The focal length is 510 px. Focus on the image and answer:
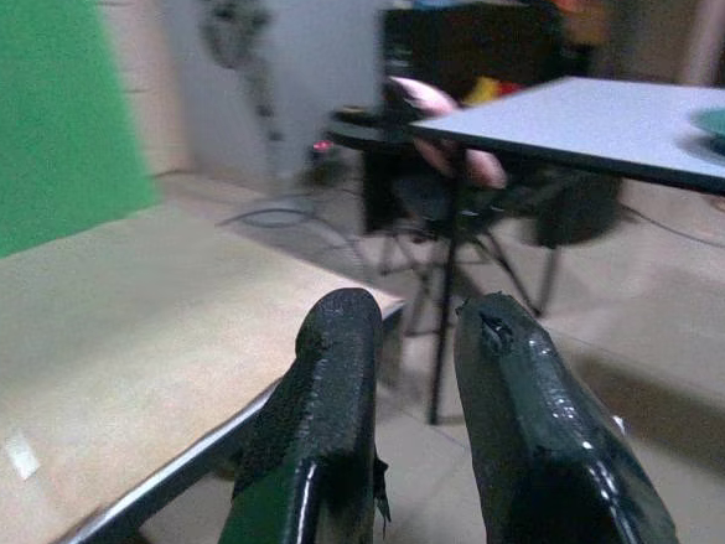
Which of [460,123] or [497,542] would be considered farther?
[460,123]

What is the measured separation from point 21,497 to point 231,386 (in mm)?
119

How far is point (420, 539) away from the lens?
0.97 meters

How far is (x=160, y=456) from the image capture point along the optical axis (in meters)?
0.28

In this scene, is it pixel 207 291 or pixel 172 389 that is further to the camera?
pixel 207 291

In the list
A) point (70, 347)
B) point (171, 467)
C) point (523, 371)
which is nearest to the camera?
point (523, 371)

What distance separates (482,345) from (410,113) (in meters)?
1.35

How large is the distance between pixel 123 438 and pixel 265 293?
0.509ft

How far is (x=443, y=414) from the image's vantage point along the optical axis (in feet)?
4.13

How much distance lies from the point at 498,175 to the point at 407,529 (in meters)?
0.79

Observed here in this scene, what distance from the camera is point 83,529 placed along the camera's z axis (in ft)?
0.80

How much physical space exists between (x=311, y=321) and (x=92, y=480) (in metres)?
0.25

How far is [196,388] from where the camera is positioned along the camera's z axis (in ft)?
1.06

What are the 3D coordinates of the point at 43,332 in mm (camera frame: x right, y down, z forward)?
(-240, 46, 386)

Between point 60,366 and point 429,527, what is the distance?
85.3 centimetres

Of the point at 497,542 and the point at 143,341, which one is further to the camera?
the point at 143,341

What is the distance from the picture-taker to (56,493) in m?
0.26

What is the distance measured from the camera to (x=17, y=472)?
0.907 feet

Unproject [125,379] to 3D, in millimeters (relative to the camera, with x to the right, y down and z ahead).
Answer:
(-156, 71, 335)

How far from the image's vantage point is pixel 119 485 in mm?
265

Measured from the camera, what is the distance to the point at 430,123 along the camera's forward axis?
90.3 cm

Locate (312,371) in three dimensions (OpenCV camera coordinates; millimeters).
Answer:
(-7, 14, 70)

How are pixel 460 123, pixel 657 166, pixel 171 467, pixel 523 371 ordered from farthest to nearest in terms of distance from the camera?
pixel 460 123 > pixel 657 166 > pixel 171 467 > pixel 523 371
